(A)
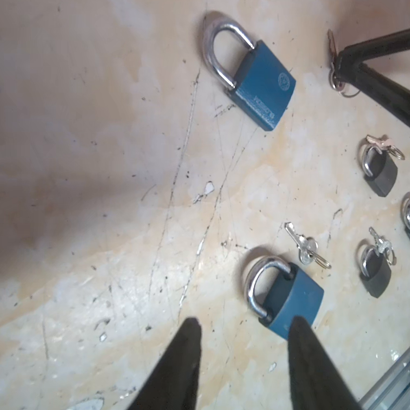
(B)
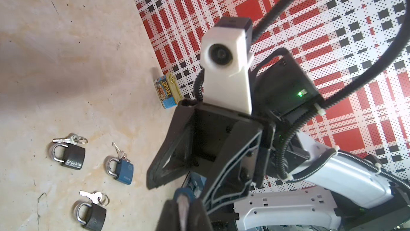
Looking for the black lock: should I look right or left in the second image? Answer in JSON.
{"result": "left"}
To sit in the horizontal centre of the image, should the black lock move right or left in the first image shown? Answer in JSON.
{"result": "left"}
